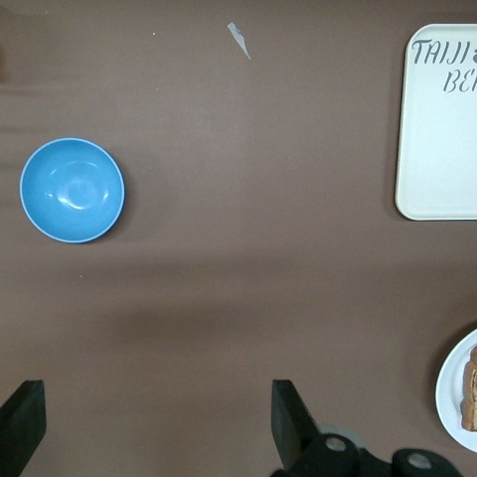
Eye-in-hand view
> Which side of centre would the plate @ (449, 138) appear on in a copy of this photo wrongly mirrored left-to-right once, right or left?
Left
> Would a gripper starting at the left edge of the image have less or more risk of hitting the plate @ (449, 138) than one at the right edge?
Less
